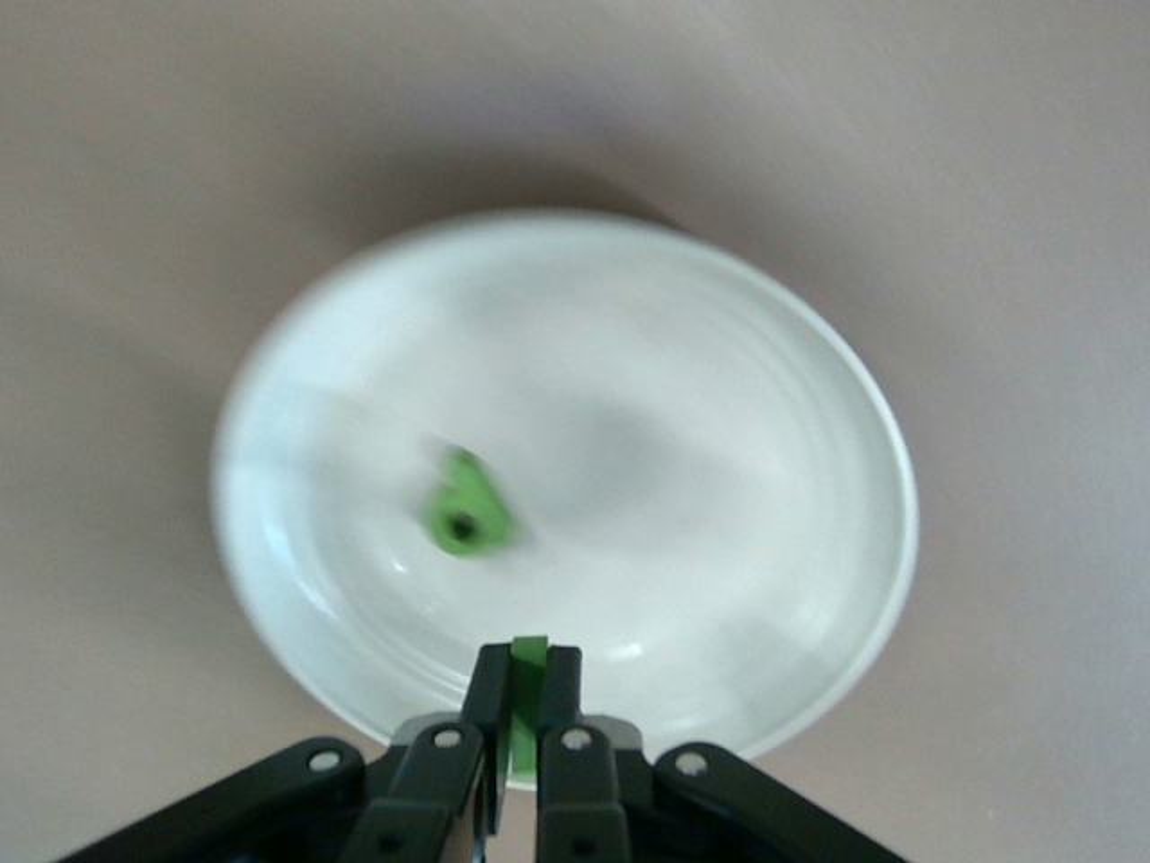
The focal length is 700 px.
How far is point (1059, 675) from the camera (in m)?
0.243
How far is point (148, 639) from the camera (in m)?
0.259
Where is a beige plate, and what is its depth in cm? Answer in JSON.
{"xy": [757, 592], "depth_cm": 22.8}
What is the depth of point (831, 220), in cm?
18.0
